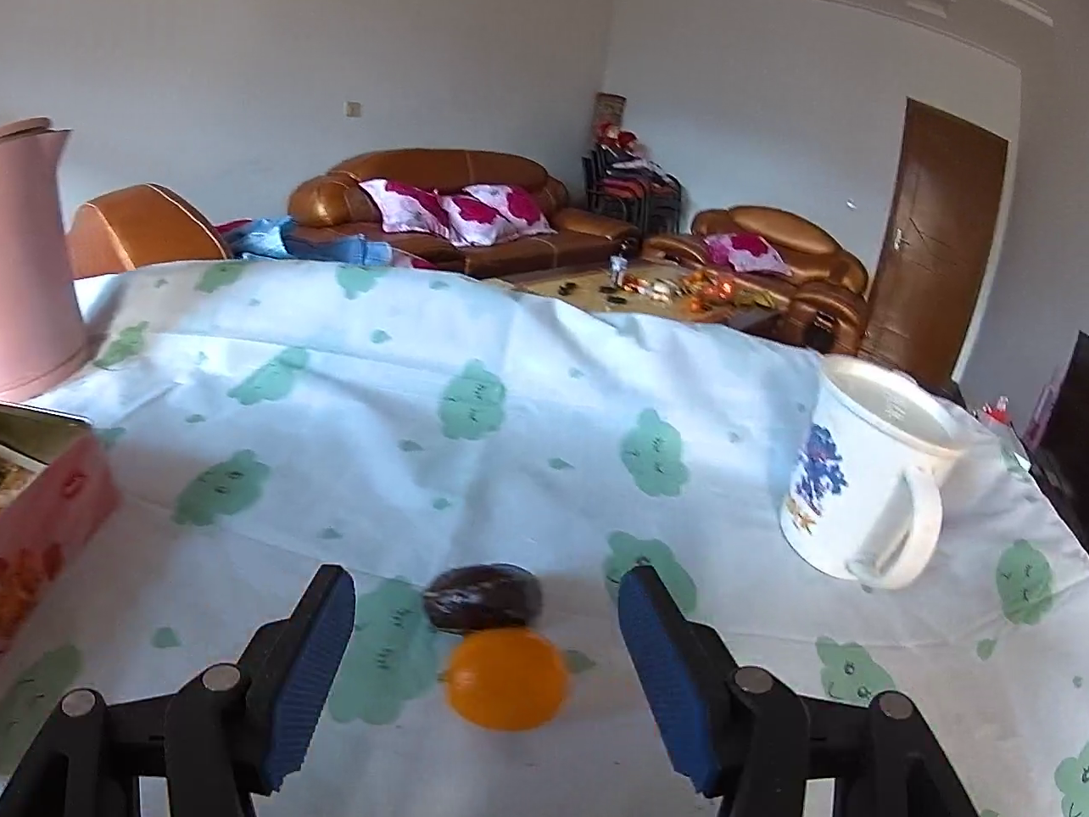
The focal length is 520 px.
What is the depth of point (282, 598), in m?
0.198
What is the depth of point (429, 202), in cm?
237.4
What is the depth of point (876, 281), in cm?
293.3
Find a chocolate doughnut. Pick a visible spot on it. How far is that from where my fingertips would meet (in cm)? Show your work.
Where the fingertips would meet: at (488, 582), depth ≈ 12.9 cm
Chocolate doughnut: at (483, 598), depth ≈ 17.2 cm
Ahead = object depth - fingertip depth = 17.2 - 12.9 = 4.3 cm
Right of the fingertips ≈ -0.1 cm
Down from the fingertips ≈ 1.8 cm
Distance = sqrt(ahead^2 + right^2 + down^2) = sqrt(4.3^2 + (-0.1)^2 + 1.8^2) = 4.7 cm
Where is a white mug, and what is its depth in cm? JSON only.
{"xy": [868, 484], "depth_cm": 19.9}
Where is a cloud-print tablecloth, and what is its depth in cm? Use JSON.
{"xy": [478, 382], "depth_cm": 35.0}
